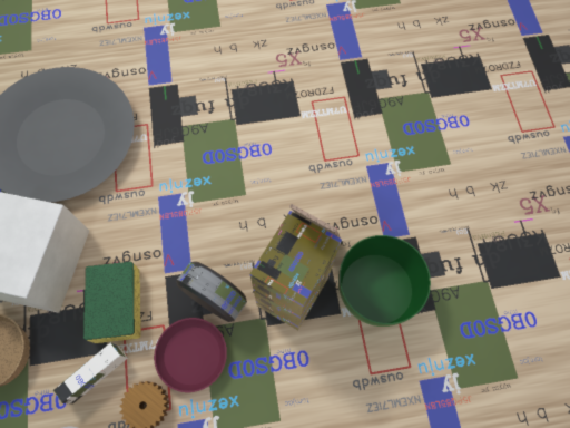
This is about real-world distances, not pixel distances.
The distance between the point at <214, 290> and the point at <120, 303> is 12.8cm.
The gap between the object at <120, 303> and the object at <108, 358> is 0.6cm.
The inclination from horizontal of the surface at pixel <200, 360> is 0 deg.
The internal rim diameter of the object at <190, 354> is 8.4cm.
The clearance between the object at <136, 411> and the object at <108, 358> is 3.3cm.
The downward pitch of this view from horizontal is 69 deg.
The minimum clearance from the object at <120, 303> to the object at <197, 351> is 2.6cm.
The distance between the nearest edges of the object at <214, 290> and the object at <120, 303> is 5.5cm.
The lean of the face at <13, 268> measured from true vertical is 90 deg.
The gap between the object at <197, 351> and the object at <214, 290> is 1.2cm.
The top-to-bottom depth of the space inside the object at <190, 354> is 1.4cm.
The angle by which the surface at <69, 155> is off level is 0 deg.
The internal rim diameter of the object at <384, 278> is 10.6cm.
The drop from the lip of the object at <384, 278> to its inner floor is 5.5cm.
